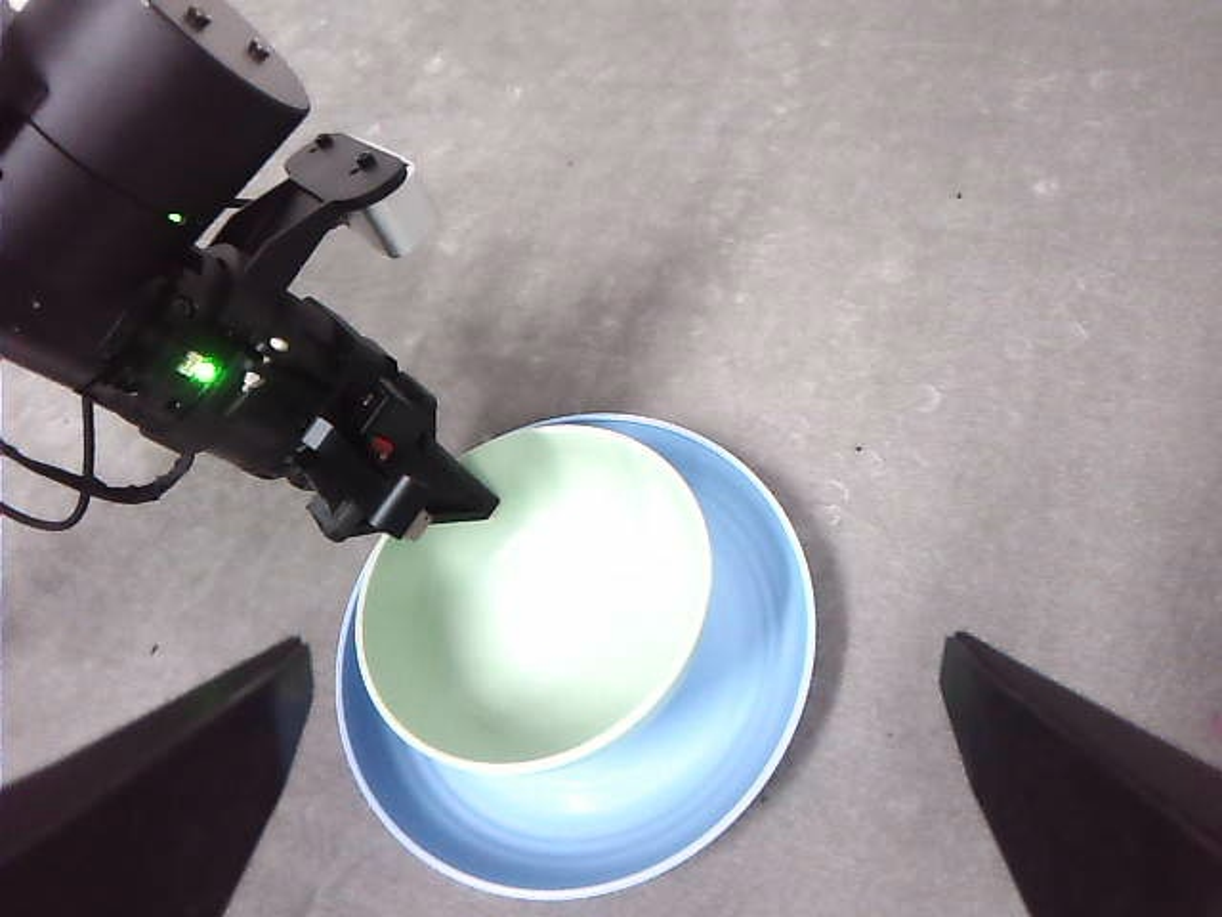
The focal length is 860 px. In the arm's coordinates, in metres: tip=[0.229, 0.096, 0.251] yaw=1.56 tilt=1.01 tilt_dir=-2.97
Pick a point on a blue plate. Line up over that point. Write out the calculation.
Blue plate: pixel (596, 826)
Spot straight below the gripper: (804, 903)
Offset right in the picture ~ -0.074 m
Offset up in the picture ~ 0.027 m
Picture right, in the arm's axes = (cos(yaw), sin(yaw)) = (cos(1.56), sin(1.56)) = (0.011, 1.000)
Picture up, in the arm's axes = (-sin(yaw), cos(yaw)) = (-1.000, 0.011)
Move = offset right * picture right + offset up * picture up = -0.074 * (0.011, 1.000) + 0.027 * (-1.000, 0.011) = (-0.028, -0.074) m
Target = tip + move = (0.229, 0.096) + (-0.028, -0.074) = (0.201, 0.022) m
Length of the move = sqrt((-0.028)**2 + (-0.074)**2) = 0.079 m
Lined up to begin with (within 0.02 m)? 0.079 >= 0.02, so no
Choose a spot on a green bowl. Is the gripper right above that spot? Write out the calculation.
Green bowl: pixel (524, 635)
Spot straight below the gripper: (804, 903)
Offset right in the picture ~ -0.102 m
Offset up in the picture ~ 0.099 m
Picture right, in the arm's axes = (cos(yaw), sin(yaw)) = (cos(1.56), sin(1.56)) = (0.011, 1.000)
Picture up, in the arm's axes = (-sin(yaw), cos(yaw)) = (-1.000, 0.011)
Move = offset right * picture right + offset up * picture up = -0.102 * (0.011, 1.000) + 0.099 * (-1.000, 0.011) = (-0.100, -0.101) m
Target = tip + move = (0.229, 0.096) + (-0.100, -0.101) = (0.129, -0.005) m
Length of the move = sqrt((-0.100)**2 + (-0.101)**2) = 0.142 m
Lined up (within 0.02 m)? 0.142 >= 0.02, so no
